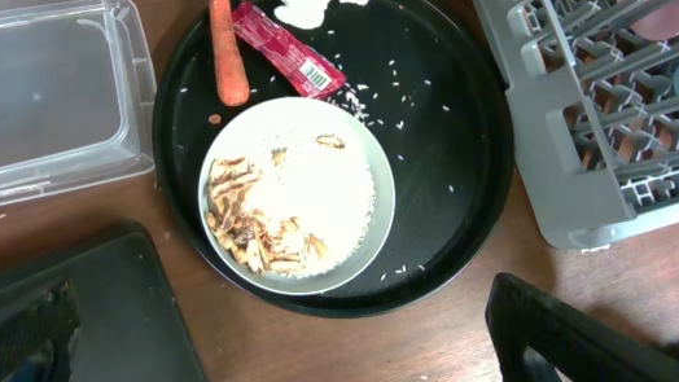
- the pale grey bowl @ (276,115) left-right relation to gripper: Left
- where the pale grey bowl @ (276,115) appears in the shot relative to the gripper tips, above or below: Above
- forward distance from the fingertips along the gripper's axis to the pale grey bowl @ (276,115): 0.318 metres
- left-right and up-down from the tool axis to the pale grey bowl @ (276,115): Left: 0.011 metres / down: 0.081 metres
